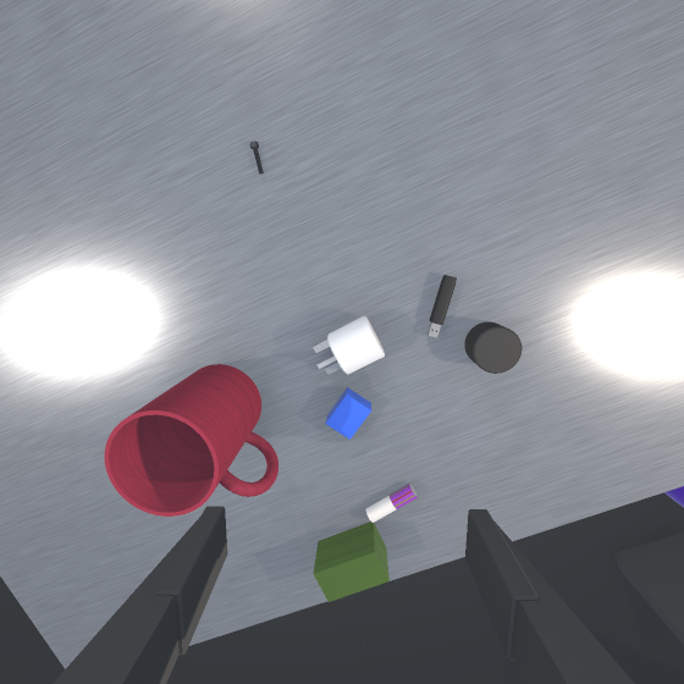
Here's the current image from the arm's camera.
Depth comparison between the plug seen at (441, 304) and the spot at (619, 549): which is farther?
The spot at (619, 549) sits farther back.
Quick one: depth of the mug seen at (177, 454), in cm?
31.9 centimeters.
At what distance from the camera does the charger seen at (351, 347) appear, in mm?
The camera is 303 millimeters from the charger seen at (351, 347).
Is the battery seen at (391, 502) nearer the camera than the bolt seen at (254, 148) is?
No
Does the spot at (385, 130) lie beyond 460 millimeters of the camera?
No
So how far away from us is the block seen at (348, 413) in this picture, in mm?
Roughly 334 millimeters.
